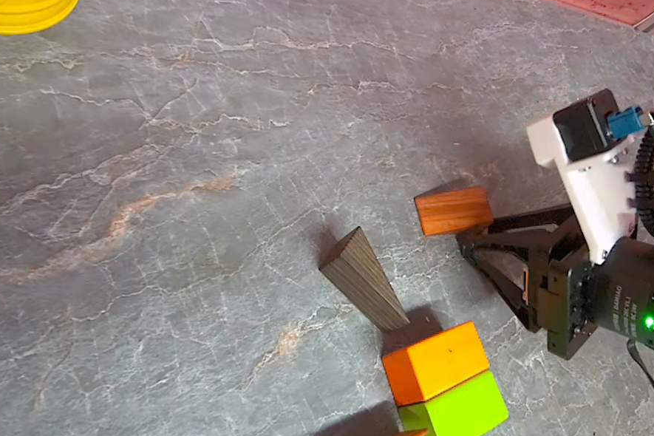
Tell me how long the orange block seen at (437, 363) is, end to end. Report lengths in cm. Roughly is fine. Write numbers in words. seven centimetres
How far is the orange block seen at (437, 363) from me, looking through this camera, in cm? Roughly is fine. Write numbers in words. thirty centimetres
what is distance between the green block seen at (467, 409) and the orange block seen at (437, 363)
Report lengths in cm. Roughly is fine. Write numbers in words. three centimetres
